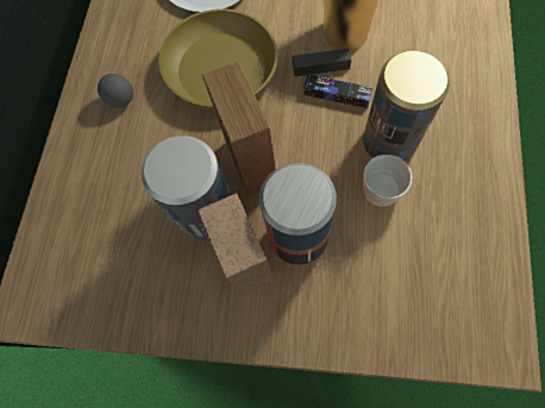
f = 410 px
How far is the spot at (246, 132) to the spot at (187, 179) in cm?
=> 7
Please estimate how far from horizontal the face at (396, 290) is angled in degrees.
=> 0
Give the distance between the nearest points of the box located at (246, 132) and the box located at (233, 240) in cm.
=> 4
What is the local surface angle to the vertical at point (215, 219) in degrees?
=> 90
